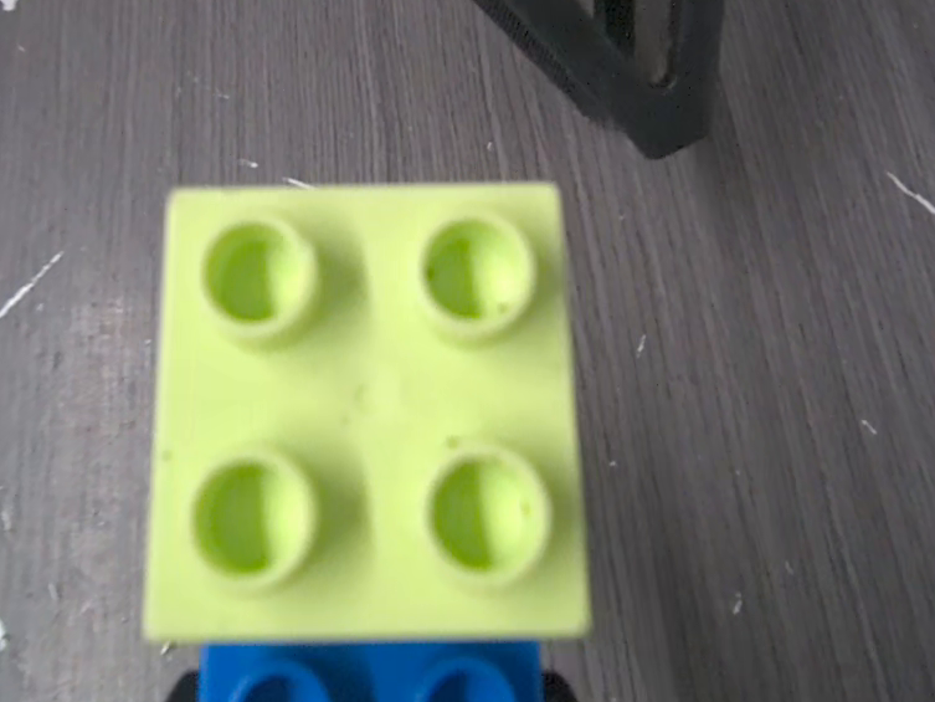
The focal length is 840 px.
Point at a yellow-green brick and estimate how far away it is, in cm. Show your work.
Pixel: (366, 502)
Edge pixels: (155, 416), (573, 410)
Size in the image = √((573 − 155)² + (416 − 410)²) = 418 px
True size ≈ 3.5 cm
Depth = focal length × true size / size in the image = 840 × 3.5 / 418 = 7.0 cm
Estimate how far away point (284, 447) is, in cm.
7.0
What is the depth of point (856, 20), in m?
0.248
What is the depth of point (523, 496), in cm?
6.8
